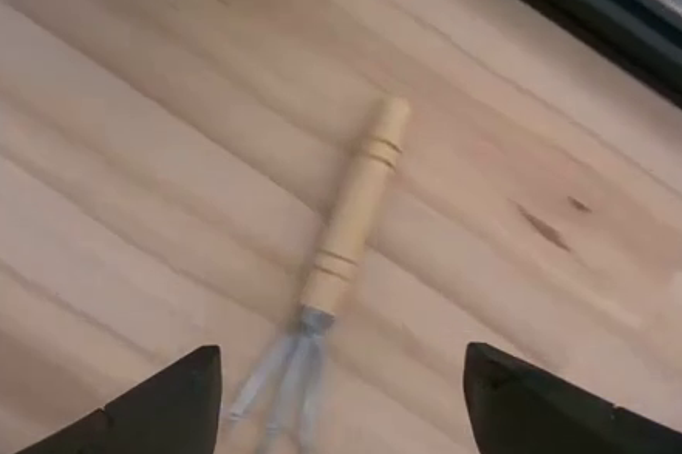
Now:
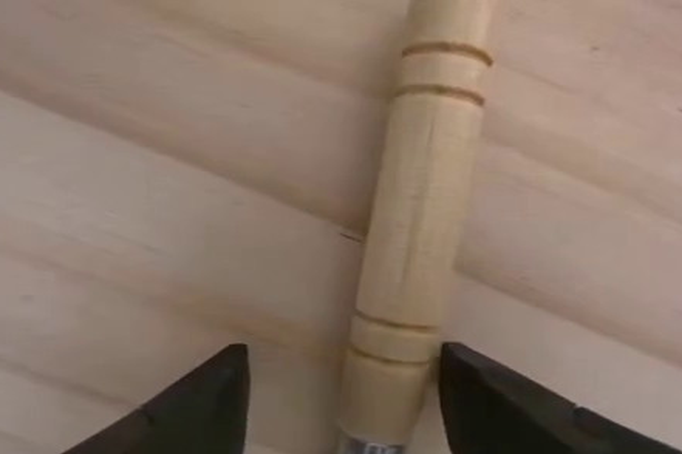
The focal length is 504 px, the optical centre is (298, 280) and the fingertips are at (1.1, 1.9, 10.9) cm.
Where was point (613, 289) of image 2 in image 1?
[447, 269]
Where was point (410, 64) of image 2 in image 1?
[365, 142]
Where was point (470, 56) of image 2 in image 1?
[391, 146]
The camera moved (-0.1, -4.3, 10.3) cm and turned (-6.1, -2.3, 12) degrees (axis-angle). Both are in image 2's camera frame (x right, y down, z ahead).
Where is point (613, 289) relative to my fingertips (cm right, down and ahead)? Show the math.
Same point in image 1: (447, 269)
Lens distortion: small
With the camera's turn undone = (447, 269) rotated by (6.1, 2.3, -12) degrees = (460, 181)
Disparity in x = 460 - 613 = -153 px
Pixels from centre = 460 - 298 = 162 px
Depth = (focal length * move right - pixels from centre * move ahead) / disparity = (504 * (-0.1) - 162 * 10.3) / (-153) = (-50.4 - 1668.6) / (-153) = -1719 / (-153) = 11.2 cm
Right of the camera = (x - centre x) * depth / focal length = (613 - 298) * 11.2 / 504 = 7.0 cm
Down from the camera = (y - centre y) * depth / focal length = (289 - 280) * 11.2 / 504 = 0.2 cm
From the fingertips = (right, down, depth) - fingertips = (7.0, 0.2, 11.2) - (1.1, 1.9, 10.9) = (5.9, -1.7, 0.3) cm
Is that point where the fingertips would close? no
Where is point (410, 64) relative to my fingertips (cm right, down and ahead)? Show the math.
Same point in image 1: (365, 142)
Lens distortion: small
With the camera's turn undone = (365, 142) rotated by (6.1, 2.3, -12) degrees = (351, 68)
Disparity in x = 351 - 410 = -59 px
Pixels from centre = 351 - 298 = 53 px
Depth = (focal length * move right - pixels from centre * move ahead) / disparity = (504 * (-0.1) - 53 * 10.3) / (-59) = (-50.4 - 545.9) / (-59) = -596.3 / (-59) = 10.1 cm
Right of the camera = (x - centre x) * depth / focal length = (410 - 298) * 10.1 / 504 = 2.2 cm
Down from the camera = (y - centre y) * depth / focal length = (64 - 280) * 10.1 / 504 = -4.3 cm
From the fingertips = (right, down, depth) - fingertips = (2.2, -4.3, 10.1) - (1.1, 1.9, 10.9) = (1.1, -6.2, -0.8) cm
Is that point where the fingertips would close? no
